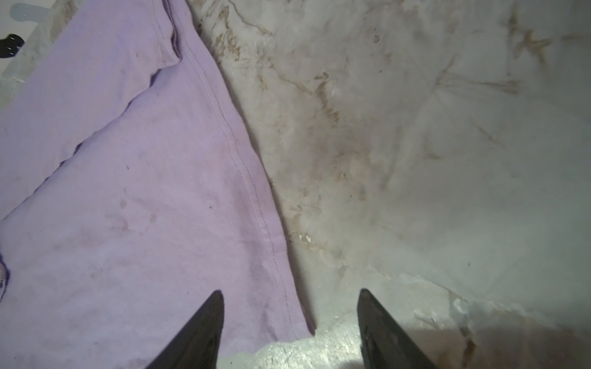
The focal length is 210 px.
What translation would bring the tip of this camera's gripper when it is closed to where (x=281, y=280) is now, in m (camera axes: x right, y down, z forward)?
(-0.006, 0.018, 0.060)

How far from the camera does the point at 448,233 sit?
0.12 m

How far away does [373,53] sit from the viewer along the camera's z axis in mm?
132

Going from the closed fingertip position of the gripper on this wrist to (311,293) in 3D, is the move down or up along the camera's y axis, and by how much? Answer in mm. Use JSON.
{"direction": "down", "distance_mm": 23}

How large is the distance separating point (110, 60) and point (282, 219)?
0.23 m

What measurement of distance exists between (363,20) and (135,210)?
245 millimetres

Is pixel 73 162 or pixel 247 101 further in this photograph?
pixel 73 162

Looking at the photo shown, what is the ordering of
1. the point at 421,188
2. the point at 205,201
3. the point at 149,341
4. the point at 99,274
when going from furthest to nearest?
the point at 99,274 > the point at 149,341 > the point at 205,201 > the point at 421,188

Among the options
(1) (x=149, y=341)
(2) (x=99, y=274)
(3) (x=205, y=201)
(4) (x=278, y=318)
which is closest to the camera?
(4) (x=278, y=318)

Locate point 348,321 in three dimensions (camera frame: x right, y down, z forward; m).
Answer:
(0.039, 0.087, 0.139)

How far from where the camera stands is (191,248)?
0.593 feet

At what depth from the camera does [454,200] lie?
11.9 centimetres

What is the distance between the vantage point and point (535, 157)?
0.11 metres

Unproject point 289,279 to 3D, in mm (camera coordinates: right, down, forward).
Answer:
(-1, 67, 152)

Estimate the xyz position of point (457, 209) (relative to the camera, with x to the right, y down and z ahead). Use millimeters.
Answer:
(95, 14, 119)

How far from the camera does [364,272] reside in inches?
5.32

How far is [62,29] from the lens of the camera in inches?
9.39

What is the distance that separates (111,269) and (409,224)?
0.28 metres

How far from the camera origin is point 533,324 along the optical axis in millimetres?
108

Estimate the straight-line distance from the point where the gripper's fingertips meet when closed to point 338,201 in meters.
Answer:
0.07

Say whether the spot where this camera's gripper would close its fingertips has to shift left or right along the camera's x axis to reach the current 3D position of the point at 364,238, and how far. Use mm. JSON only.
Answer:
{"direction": "right", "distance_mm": 49}

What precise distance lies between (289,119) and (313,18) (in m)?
0.07

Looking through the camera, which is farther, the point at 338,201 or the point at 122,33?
the point at 122,33

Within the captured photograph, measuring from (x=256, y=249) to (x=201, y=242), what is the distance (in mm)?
53

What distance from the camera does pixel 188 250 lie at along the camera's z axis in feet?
0.60

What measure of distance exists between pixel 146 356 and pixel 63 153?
230mm

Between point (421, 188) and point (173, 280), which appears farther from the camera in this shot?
point (173, 280)
